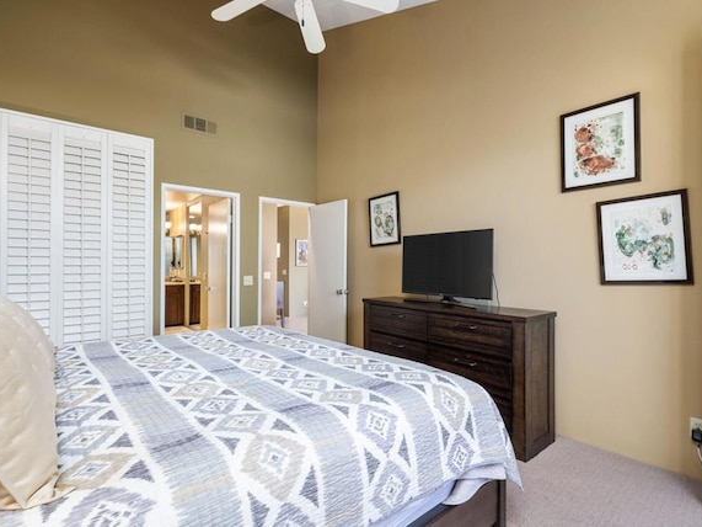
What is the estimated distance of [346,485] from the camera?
43.1 inches

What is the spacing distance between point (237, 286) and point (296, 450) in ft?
11.5

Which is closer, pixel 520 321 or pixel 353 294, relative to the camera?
pixel 520 321

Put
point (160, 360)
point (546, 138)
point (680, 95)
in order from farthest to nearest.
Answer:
point (546, 138), point (680, 95), point (160, 360)

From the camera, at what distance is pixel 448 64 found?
3589 millimetres

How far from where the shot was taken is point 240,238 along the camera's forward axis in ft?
14.5

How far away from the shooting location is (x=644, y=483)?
221cm

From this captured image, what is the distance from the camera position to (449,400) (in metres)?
1.47

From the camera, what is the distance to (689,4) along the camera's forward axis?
89.6 inches

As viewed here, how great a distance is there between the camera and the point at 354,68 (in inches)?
181

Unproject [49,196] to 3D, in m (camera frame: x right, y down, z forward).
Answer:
(-2.43, -0.54, 3.03)

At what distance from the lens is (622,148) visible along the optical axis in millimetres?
2541

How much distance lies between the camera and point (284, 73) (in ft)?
15.7

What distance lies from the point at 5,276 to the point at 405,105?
382 cm

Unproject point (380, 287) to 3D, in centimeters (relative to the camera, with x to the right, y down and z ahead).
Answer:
(33, 27, 429)

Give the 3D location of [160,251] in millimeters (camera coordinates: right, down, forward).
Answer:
(-1893, -116, 3741)

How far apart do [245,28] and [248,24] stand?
0.29 feet

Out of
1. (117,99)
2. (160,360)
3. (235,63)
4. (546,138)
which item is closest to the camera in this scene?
(160,360)

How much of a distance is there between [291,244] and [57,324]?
5823 millimetres

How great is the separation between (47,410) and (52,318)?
2.58 m

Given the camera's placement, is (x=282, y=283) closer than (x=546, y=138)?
No

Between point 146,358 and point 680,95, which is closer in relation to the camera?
point 146,358

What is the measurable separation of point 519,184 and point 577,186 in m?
0.43
